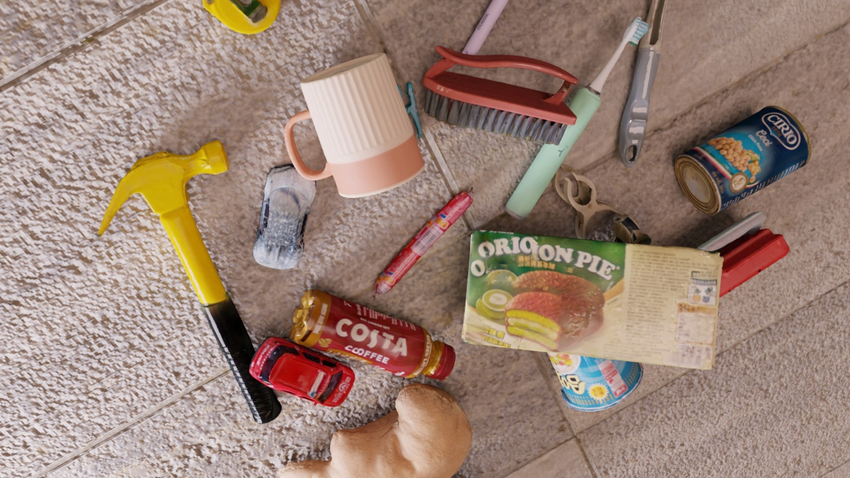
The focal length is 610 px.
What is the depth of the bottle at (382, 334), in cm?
64.2
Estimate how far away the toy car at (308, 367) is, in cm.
62.9
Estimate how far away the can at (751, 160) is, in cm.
65.1
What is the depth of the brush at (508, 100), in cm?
57.0
